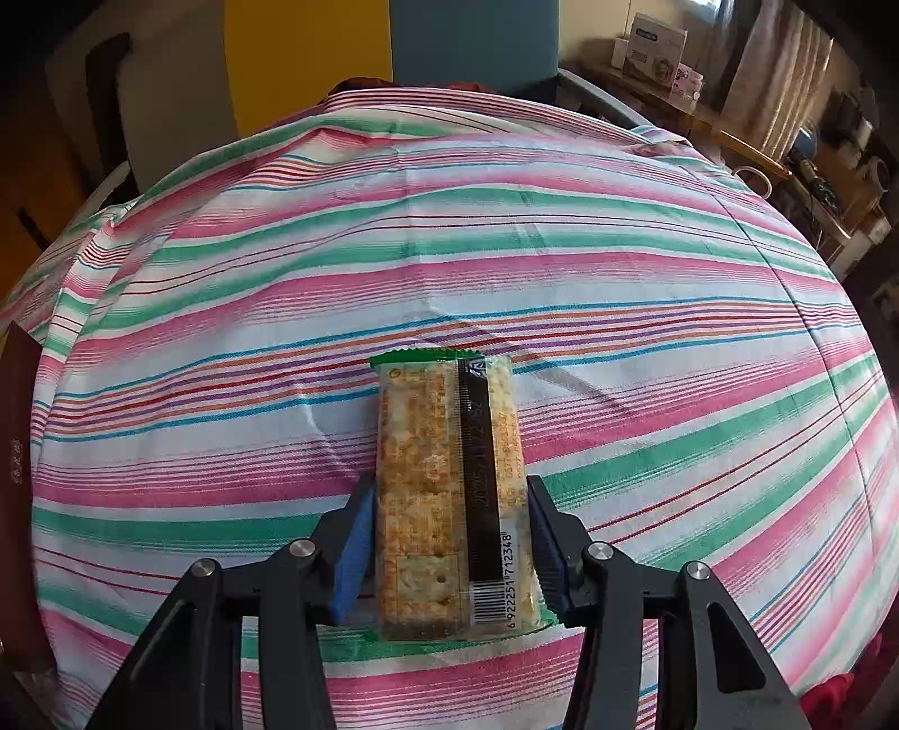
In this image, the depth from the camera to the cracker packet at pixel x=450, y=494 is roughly 10.3 cm.
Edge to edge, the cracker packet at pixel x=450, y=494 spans 4.8 cm.
